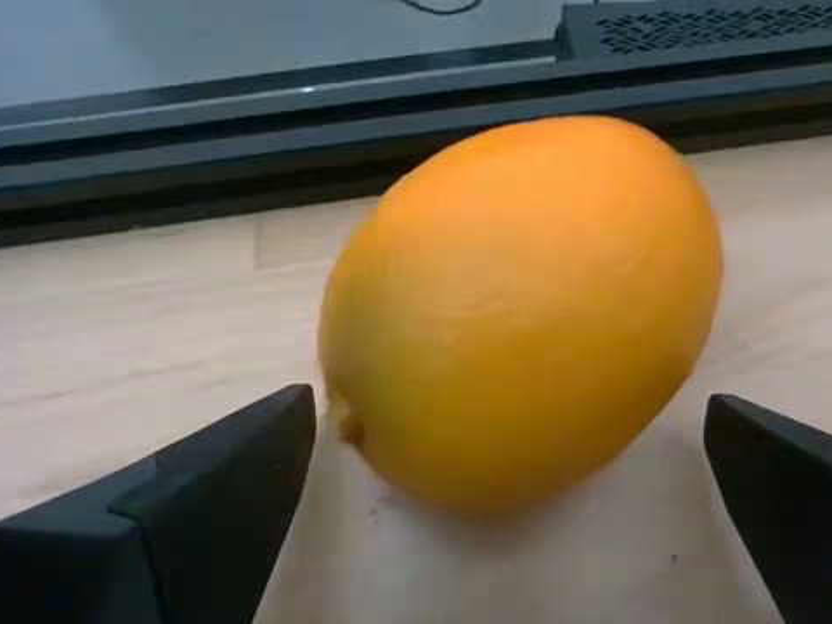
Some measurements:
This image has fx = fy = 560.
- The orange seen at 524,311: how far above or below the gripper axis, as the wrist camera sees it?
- Should be 1.1 inches up.
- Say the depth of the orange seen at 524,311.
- Approximately 3.0 inches.
